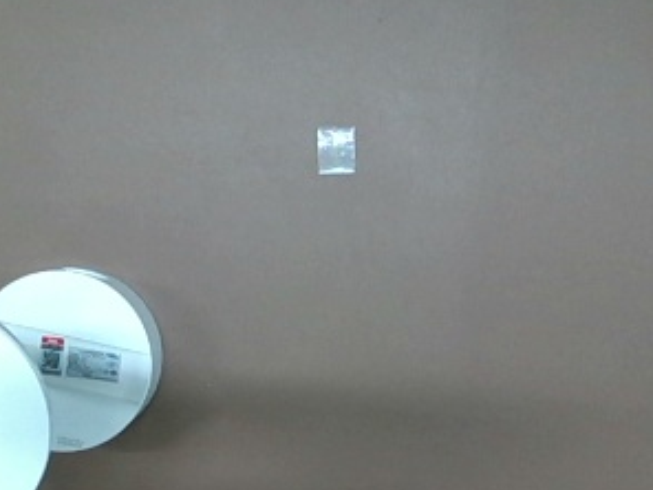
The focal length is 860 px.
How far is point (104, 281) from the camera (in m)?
0.544
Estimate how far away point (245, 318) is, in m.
0.572
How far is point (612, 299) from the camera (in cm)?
56.8
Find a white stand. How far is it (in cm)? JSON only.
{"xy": [84, 327], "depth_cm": 54.2}
